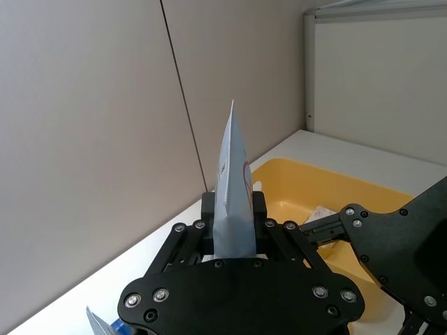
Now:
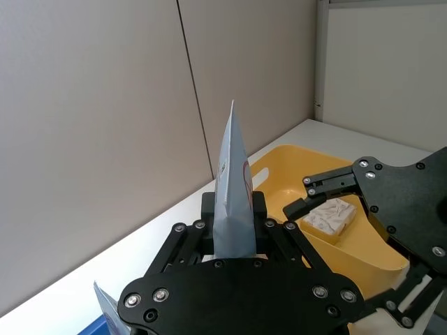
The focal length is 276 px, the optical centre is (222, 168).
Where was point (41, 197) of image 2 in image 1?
[31, 220]
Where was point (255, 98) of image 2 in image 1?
[246, 111]
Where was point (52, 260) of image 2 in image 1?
[42, 283]
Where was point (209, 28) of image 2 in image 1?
[198, 45]
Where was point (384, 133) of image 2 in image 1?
[375, 143]
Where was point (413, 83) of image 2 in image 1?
[400, 93]
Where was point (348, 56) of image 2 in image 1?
[337, 68]
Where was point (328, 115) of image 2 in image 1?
[320, 126]
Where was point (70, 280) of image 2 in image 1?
[62, 303]
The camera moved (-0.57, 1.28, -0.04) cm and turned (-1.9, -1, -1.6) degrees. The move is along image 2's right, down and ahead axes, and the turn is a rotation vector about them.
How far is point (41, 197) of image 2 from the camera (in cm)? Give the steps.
In image 1: (31, 220)
Lens distortion: small
With the camera's turn undone = (31, 220) rotated by (1.9, 1, 1.6) degrees = (38, 205)
Shift in y = 205 - 197 = 8 px, too small to triangulate
Depth by eye ~ 44.0 cm
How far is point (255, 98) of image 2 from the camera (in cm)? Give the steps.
In image 1: (246, 111)
Lens distortion: small
With the camera's turn undone = (246, 111) rotated by (1.9, 1, 1.6) degrees = (253, 102)
Shift in y = 102 - 98 = 4 px, too small to triangulate
Depth by eye ~ 73.2 cm
